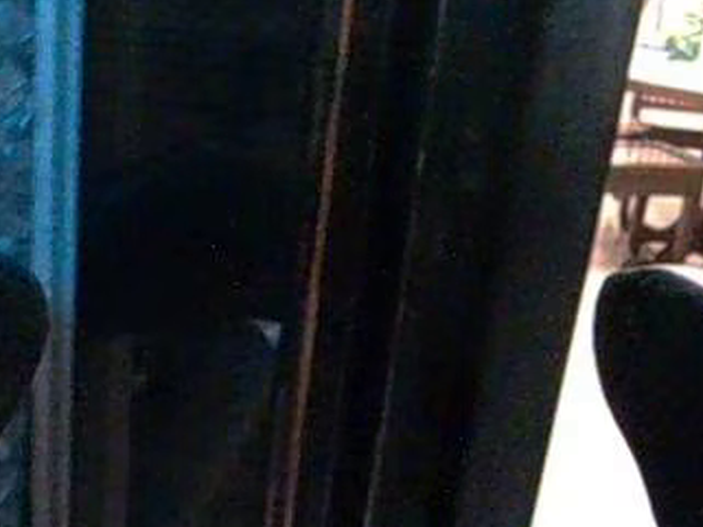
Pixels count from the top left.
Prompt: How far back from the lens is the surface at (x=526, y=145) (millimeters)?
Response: 115 mm

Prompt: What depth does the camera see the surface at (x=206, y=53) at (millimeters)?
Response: 104 mm

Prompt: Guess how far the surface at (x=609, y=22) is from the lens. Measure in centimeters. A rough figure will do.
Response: 11 cm

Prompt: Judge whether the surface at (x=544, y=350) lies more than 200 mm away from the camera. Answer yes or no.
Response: no

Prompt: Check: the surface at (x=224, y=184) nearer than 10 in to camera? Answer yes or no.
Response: yes

